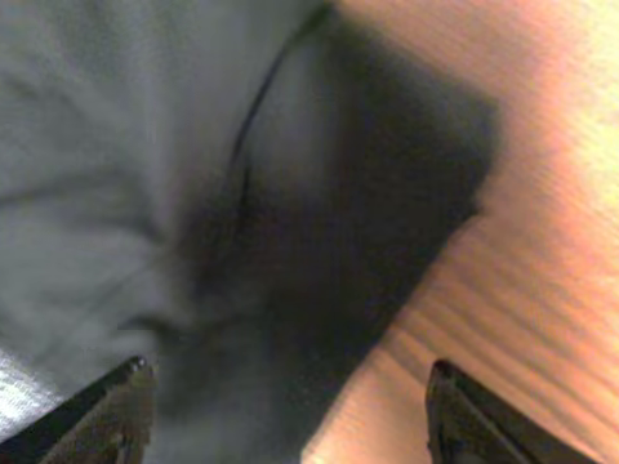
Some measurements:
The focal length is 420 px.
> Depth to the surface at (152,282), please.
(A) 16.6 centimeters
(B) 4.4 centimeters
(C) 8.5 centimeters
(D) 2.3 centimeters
(A) 16.6 centimeters
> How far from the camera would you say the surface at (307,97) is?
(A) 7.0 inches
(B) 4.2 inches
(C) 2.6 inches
(A) 7.0 inches
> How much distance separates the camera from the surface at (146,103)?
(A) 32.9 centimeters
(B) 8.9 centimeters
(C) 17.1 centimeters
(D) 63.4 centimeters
(C) 17.1 centimeters
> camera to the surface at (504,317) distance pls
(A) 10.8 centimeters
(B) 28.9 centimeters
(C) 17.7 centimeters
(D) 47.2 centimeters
(C) 17.7 centimeters
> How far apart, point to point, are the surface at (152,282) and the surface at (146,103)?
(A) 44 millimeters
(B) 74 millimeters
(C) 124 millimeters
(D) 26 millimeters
(B) 74 millimeters
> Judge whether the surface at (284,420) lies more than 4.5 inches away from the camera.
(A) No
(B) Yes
(B) Yes
